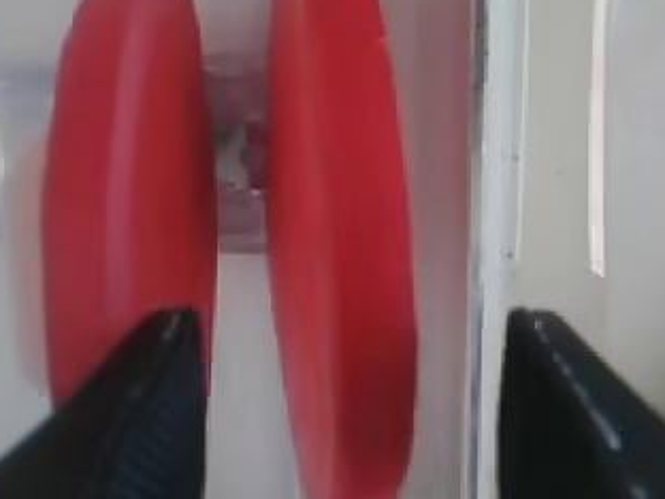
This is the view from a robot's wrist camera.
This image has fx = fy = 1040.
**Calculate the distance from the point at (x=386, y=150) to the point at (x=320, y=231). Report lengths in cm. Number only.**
1

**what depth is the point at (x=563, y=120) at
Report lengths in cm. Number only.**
19

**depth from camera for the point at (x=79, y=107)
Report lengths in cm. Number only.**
12

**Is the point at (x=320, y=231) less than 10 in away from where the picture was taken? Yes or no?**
Yes

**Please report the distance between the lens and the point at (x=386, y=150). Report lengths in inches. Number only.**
5

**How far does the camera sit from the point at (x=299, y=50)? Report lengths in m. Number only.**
0.12

